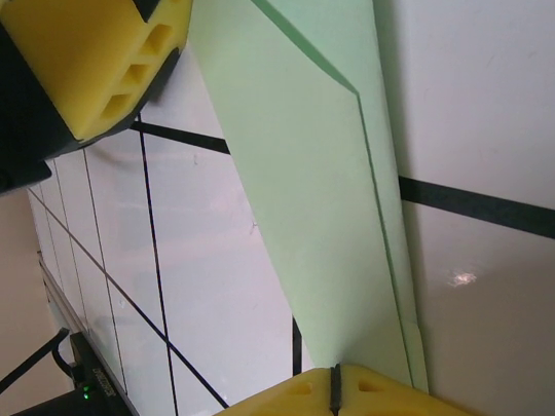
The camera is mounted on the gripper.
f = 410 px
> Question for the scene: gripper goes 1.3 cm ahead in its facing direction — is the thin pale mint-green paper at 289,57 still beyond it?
yes
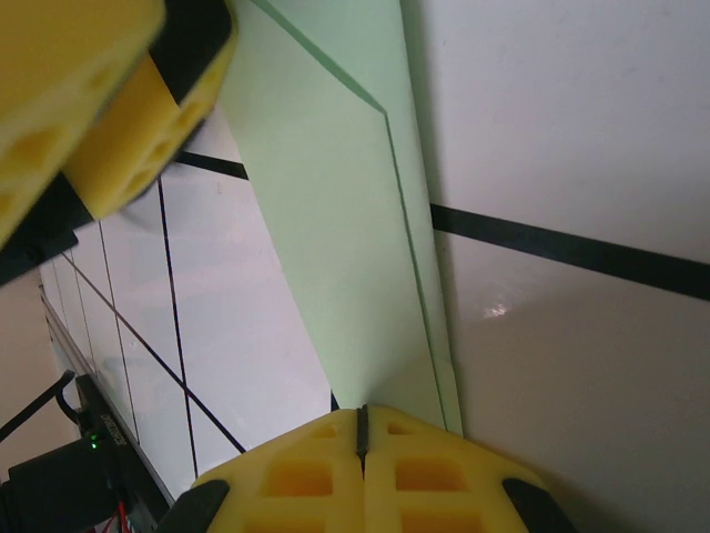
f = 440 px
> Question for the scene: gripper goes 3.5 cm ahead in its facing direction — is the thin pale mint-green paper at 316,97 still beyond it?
no
